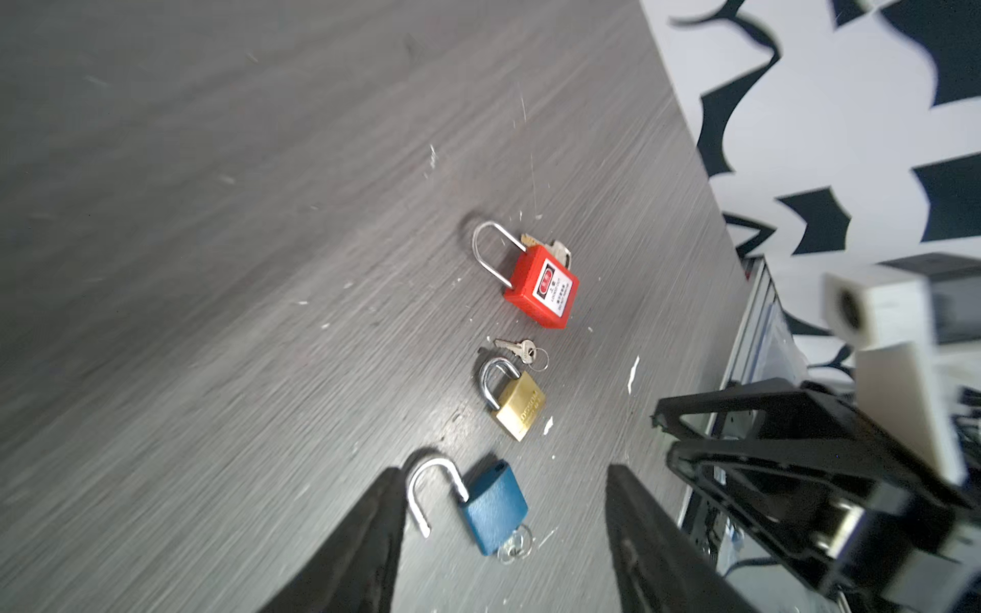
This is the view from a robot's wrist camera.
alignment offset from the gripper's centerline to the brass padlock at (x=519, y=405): right: 1.4 cm and down: 7.5 cm
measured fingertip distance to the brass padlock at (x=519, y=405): 13.4 cm
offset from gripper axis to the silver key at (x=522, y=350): right: 1.7 cm and down: 5.3 cm
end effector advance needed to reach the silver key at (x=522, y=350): 13.6 cm
